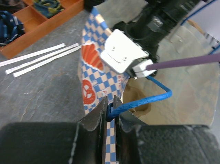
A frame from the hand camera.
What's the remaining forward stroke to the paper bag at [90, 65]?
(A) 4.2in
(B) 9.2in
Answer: (A) 4.2in
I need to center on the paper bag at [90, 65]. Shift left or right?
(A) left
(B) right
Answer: (A) left
